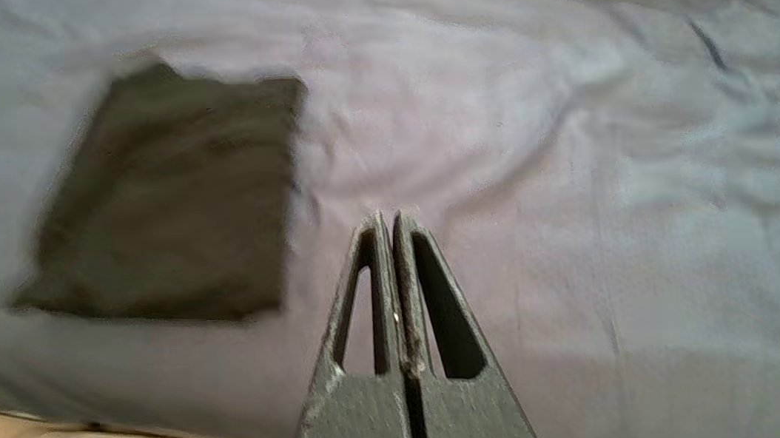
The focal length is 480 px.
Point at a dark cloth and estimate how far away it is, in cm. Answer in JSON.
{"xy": [162, 242], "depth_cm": 40.8}
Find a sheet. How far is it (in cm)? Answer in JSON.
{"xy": [564, 107], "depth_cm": 55.9}
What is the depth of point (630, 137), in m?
0.533
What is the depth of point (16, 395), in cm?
40.7
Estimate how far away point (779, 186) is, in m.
0.491
